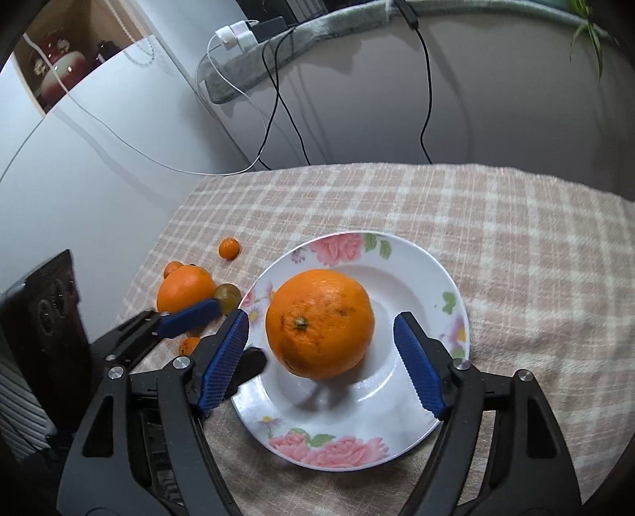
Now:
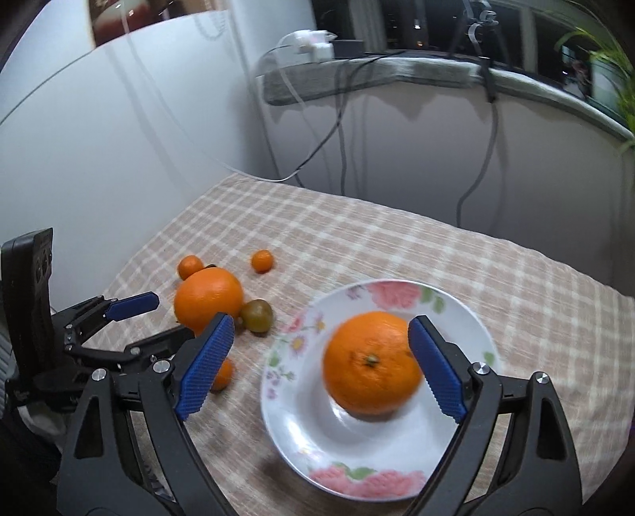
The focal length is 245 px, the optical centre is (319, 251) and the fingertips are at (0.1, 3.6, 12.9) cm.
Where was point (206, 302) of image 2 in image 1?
[178, 296]
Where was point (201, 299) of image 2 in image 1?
[174, 295]
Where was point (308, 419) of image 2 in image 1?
[270, 386]
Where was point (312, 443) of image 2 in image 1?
[274, 410]
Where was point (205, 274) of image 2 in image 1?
[177, 273]
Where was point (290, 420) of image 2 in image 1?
[252, 390]
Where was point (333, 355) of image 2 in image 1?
[269, 321]
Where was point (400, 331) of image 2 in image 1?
[330, 288]
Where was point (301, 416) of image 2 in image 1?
[263, 384]
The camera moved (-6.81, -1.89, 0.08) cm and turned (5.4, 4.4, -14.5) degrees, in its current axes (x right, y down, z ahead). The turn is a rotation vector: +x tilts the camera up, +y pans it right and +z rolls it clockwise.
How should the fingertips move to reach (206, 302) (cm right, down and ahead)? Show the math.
In image 1: (178, 296)
Lens distortion: too large to triangulate
Estimated depth ~ 20.0 cm
Right of the camera ~ -10.1 cm
Down from the camera ~ 4.6 cm
From the fingertips = (right, down, depth) - fingertips = (-10.1, 4.6, 20.0) - (0.1, 3.6, 12.9) = (-10.2, 1.0, 7.1) cm
Between the fingers? no
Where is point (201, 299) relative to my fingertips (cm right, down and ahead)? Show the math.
In image 1: (174, 295)
Lens distortion: too large to triangulate
Estimated depth ~ 20.0 cm
Right of the camera ~ -10.7 cm
Down from the camera ~ 4.4 cm
From the fingertips = (right, down, depth) - fingertips = (-10.7, 4.4, 20.0) - (0.1, 3.6, 12.9) = (-10.8, 0.8, 7.1) cm
Between the fingers? no
